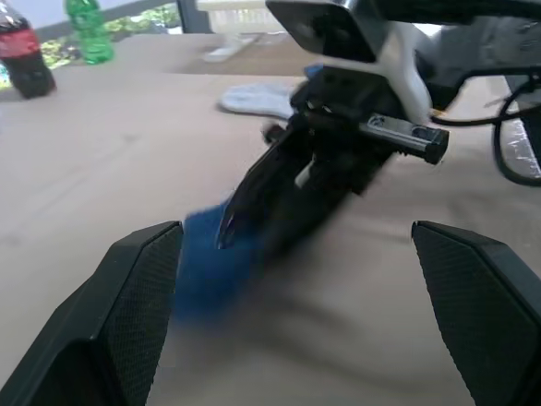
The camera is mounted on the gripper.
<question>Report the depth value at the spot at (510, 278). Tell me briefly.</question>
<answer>Somewhere near 2.6 inches.</answer>
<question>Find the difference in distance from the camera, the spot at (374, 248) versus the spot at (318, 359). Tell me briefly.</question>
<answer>2.0 inches behind.</answer>
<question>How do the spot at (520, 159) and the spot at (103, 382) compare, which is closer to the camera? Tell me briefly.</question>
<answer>Closer: the spot at (103, 382)</answer>
